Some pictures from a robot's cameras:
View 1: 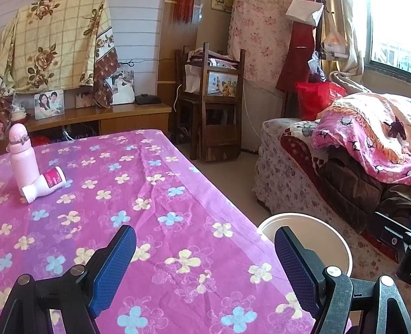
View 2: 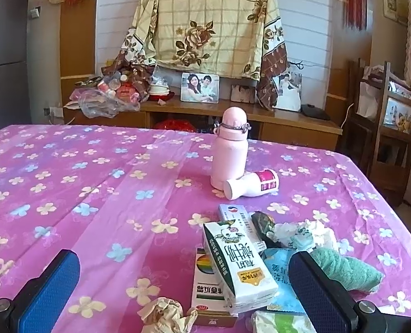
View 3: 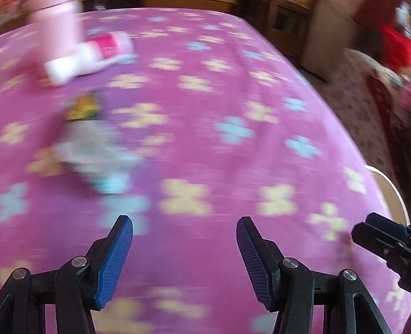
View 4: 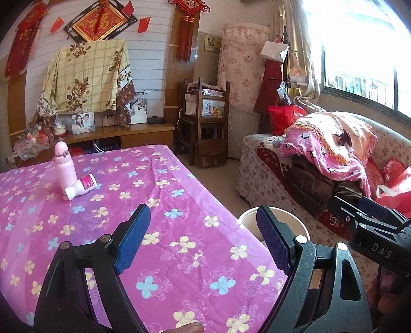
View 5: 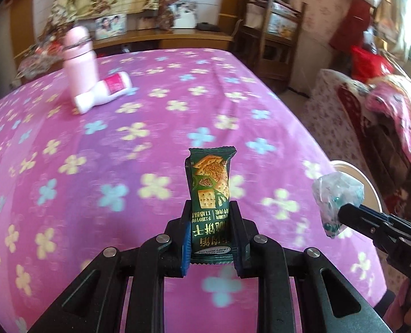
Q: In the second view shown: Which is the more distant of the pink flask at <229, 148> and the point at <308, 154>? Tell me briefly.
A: The point at <308, 154> lies farther out.
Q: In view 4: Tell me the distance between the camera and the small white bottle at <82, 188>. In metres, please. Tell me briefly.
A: 0.368 m.
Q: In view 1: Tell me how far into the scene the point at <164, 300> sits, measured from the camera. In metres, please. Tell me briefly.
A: Approximately 0.217 m.
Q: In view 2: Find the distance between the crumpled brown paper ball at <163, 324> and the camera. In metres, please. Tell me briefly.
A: About 0.197 m from the camera.
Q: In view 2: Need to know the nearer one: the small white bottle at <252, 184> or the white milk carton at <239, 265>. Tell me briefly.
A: It looks like the white milk carton is nearer.
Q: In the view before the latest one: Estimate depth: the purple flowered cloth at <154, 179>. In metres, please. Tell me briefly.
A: 0.519 m or so.
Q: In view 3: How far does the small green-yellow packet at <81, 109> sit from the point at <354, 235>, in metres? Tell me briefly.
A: I'd say 0.272 m.
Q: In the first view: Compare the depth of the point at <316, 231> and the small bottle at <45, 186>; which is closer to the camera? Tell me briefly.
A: That's the small bottle at <45, 186>.
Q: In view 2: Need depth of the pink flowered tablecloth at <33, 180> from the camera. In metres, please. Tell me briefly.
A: Roughly 0.485 m from the viewpoint.
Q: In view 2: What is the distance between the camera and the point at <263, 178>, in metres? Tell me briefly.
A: Estimated at 0.484 m.
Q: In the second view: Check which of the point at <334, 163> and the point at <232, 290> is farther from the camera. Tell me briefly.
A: The point at <334, 163> is more distant.
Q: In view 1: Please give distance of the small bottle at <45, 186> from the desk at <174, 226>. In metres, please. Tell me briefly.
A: Best guess: 0.305 m.
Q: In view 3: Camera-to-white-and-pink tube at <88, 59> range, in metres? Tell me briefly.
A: 0.226 m, roughly.
